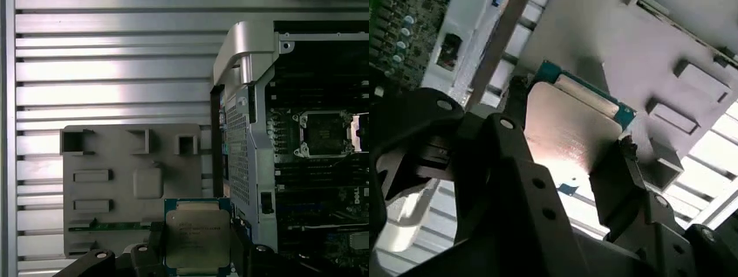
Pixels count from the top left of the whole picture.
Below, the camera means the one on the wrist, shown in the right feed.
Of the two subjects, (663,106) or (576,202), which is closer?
(663,106)

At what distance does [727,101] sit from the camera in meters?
0.371

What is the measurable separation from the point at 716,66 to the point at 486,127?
313 millimetres

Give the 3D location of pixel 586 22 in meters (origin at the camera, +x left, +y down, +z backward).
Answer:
(-0.031, -0.110, -0.335)

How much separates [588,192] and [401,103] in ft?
1.196

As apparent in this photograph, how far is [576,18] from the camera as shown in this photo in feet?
1.096

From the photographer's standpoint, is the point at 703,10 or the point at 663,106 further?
the point at 663,106

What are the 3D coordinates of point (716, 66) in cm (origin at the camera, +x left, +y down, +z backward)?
(-16.2, -7.2, -35.2)

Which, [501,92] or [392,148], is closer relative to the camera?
[392,148]

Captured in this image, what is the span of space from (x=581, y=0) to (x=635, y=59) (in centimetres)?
7.8

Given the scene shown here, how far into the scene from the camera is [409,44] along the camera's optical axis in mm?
333

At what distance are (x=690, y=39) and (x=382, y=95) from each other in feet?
1.011

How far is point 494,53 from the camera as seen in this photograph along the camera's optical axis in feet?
1.117

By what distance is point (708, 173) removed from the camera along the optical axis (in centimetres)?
42.5

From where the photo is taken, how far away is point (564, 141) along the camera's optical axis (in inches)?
5.84

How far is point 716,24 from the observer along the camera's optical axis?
0.333 m

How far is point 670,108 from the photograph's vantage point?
0.373m
